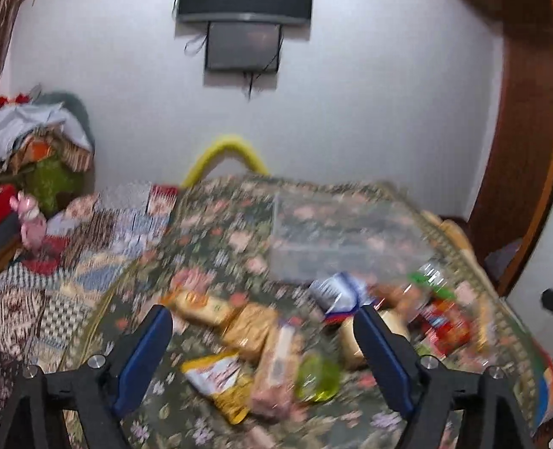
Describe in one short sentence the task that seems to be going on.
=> The gripper seems to be picking up packaged items from the bed, perhaps to put them in the clear container.
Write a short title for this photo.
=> Packaged snacks on a floral bedspread
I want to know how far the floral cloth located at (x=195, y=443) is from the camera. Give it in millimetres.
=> approx. 180 millimeters
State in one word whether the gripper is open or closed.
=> Open
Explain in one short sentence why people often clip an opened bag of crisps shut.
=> It keeps moist air out so the crisps stay crunchy for longer.
